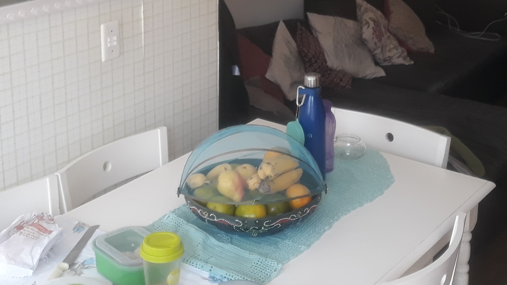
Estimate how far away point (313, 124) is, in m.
2.385
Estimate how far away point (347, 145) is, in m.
2.568
